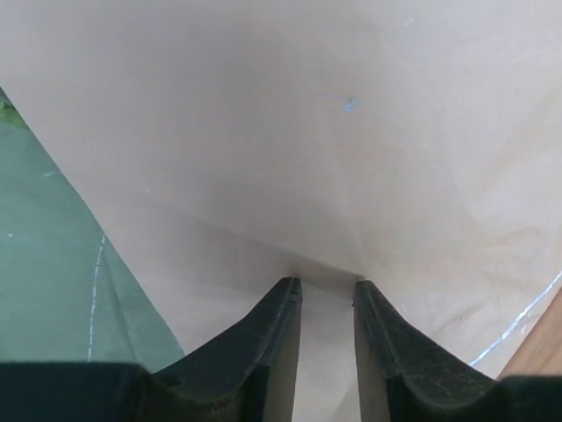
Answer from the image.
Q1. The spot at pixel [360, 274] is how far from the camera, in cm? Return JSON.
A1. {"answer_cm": 14.9}

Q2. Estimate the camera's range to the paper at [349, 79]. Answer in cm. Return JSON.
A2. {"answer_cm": 13.3}

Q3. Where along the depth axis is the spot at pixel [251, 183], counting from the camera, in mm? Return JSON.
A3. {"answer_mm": 141}

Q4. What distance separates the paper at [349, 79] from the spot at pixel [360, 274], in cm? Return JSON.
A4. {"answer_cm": 5.6}

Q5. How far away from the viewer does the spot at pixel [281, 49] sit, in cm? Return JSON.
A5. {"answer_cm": 13.1}

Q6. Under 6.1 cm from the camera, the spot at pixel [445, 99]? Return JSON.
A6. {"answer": false}

